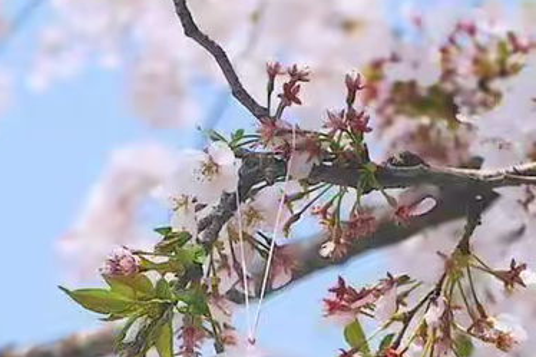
For this image, determine the depth of the green leaf near (102,300). about 100.0 cm
How long does the green leaf near (102,300) measure from end to end? about 3.5 cm
